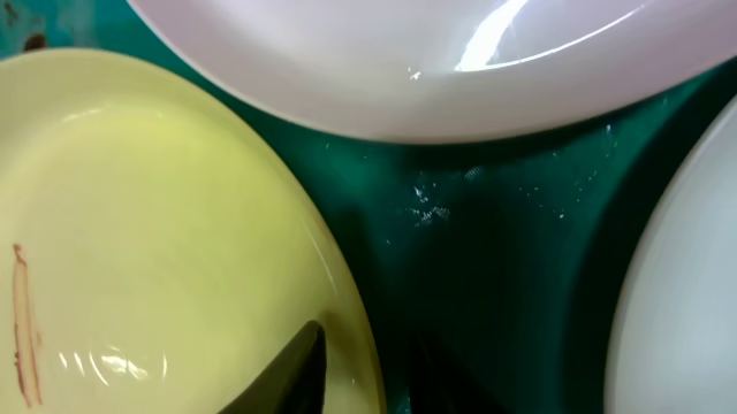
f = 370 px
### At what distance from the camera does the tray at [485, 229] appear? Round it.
It's 9 centimeters away.

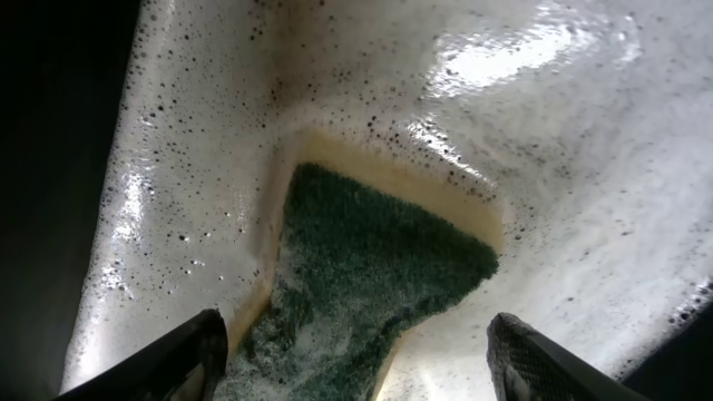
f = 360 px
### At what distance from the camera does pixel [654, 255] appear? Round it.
It's 10 centimeters away.

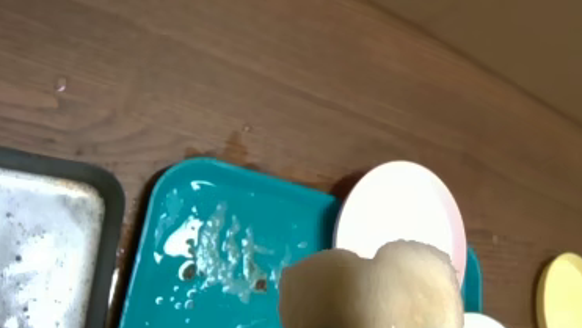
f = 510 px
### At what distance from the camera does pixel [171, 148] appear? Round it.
It's 45 centimeters away.

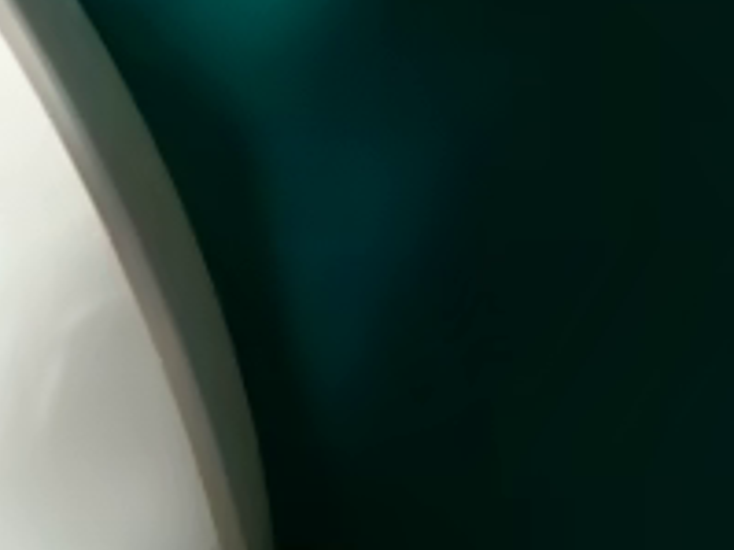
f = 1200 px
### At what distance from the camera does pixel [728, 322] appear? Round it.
It's 8 centimeters away.

